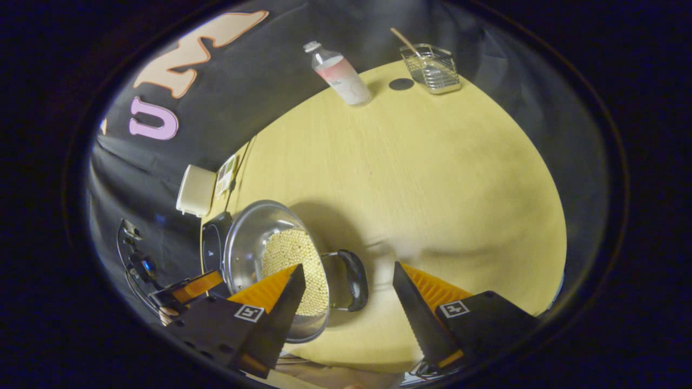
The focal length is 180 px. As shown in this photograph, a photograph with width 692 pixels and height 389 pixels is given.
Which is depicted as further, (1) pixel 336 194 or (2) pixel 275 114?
(2) pixel 275 114

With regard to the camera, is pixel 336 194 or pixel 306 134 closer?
pixel 336 194

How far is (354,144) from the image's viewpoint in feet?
0.98

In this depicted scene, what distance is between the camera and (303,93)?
0.41 m

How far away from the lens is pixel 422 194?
0.21m

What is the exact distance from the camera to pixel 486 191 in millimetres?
168

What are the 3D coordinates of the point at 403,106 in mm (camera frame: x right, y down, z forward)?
(106, -195, 269)

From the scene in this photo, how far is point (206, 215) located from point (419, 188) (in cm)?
84.5

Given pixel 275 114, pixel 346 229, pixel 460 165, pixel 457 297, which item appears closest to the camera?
pixel 457 297

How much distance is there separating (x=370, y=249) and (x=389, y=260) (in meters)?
0.03

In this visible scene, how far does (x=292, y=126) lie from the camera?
43.4 centimetres

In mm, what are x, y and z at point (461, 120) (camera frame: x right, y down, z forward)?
(184, -143, 205)

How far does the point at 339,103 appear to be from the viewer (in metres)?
0.36

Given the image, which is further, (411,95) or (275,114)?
(275,114)

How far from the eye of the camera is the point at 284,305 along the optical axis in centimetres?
8.4

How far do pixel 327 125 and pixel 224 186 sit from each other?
1.553ft

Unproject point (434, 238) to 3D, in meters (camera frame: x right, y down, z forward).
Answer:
(0.110, 0.056, 0.191)

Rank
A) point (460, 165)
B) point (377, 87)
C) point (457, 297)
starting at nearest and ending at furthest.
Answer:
1. point (457, 297)
2. point (460, 165)
3. point (377, 87)

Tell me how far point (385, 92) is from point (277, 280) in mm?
407

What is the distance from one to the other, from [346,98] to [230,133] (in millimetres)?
469

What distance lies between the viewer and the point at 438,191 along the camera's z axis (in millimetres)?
204

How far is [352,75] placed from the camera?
24.8cm

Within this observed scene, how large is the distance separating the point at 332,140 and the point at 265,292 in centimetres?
31.5
